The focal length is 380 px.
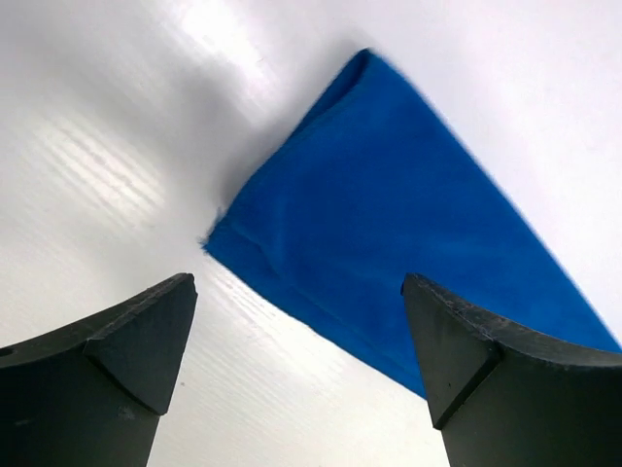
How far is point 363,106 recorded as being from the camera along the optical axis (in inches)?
8.27

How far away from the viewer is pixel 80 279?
0.207 meters

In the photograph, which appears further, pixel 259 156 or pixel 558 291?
pixel 558 291

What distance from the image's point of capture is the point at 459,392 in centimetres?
9.4

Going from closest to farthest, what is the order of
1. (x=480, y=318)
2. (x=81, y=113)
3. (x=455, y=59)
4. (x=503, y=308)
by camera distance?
(x=480, y=318), (x=81, y=113), (x=455, y=59), (x=503, y=308)

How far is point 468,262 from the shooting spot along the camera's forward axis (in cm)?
26.4

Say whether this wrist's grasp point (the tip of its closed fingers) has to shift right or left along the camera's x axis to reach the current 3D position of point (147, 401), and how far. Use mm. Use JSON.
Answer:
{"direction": "left", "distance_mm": 40}

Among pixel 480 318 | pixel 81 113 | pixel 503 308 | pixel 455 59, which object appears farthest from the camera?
pixel 503 308

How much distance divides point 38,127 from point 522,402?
21.8 cm

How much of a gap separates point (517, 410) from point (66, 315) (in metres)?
0.229

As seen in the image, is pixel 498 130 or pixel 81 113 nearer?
pixel 81 113

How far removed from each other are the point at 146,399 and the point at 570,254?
0.999 ft

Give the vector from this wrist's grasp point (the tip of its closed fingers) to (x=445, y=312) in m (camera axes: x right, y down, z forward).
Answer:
(0.043, 0.005, -0.046)

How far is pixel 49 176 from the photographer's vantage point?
0.187 m

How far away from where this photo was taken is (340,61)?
20.1 cm

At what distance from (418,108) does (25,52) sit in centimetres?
19.6

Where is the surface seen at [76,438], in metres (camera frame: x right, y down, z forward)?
(-0.047, 0.041, 0.075)

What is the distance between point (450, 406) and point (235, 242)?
0.495 ft

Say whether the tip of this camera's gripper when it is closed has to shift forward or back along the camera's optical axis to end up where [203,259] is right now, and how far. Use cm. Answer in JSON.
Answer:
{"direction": "forward", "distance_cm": 7.0}

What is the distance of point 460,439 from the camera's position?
0.095m

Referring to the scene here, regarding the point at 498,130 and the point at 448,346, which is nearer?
the point at 448,346

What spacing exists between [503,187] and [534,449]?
0.708 ft

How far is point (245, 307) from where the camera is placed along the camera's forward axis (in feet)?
0.778

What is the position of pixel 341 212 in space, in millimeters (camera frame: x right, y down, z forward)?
(19, -14, 229)

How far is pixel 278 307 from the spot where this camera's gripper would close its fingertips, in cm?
10.0

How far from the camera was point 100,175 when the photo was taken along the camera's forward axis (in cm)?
19.3

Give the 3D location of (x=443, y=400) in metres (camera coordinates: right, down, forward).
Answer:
(0.038, 0.047, 0.107)
